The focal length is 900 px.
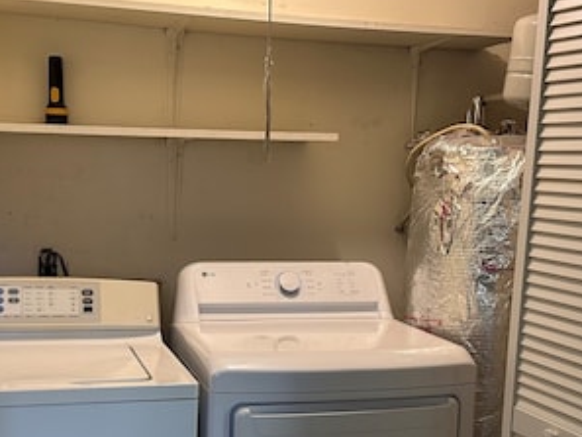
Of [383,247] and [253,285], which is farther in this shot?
[383,247]

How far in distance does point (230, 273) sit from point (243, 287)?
57 mm

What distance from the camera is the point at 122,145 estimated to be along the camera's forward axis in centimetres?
276

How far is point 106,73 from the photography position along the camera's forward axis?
2723 millimetres

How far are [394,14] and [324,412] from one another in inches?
57.2

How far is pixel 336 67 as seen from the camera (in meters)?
2.97

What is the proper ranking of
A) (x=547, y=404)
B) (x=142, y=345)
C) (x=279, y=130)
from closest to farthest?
1. (x=547, y=404)
2. (x=142, y=345)
3. (x=279, y=130)

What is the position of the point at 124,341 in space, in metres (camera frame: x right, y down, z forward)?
(-0.46, 0.34, 2.47)

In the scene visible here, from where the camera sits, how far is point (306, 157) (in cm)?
296

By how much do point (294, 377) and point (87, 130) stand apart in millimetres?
944

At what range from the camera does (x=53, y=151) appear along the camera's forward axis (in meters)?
2.69

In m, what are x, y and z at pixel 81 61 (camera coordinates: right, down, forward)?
(-0.62, -0.46, 2.70)

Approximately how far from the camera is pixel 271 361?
6.88 feet

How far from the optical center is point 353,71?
9.81 feet

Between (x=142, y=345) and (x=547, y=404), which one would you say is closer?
(x=547, y=404)

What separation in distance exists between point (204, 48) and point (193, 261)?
662 mm

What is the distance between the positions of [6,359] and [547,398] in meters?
1.31

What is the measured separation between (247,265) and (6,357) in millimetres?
735

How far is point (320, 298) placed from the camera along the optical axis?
8.70 feet

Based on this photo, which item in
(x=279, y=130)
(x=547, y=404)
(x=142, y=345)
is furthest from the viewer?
(x=279, y=130)

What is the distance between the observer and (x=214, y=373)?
81.0 inches

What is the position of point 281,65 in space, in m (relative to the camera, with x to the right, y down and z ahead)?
(-0.03, -0.48, 2.91)

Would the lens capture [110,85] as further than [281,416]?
Yes
